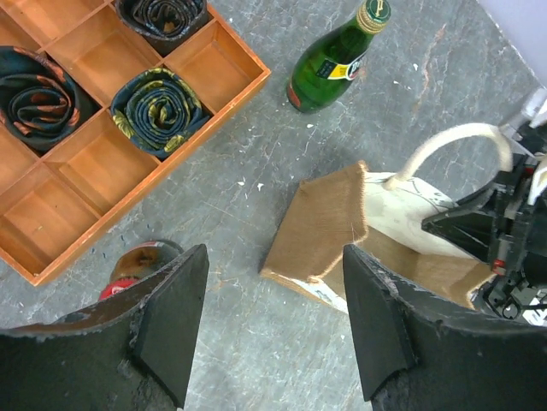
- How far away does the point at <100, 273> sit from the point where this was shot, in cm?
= 38.2
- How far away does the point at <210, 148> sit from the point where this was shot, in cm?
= 42.5
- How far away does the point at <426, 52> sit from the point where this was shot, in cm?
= 52.4
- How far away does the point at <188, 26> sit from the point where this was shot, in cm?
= 35.7
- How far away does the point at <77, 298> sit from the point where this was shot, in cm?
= 37.4
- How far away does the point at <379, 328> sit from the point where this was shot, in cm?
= 9.3
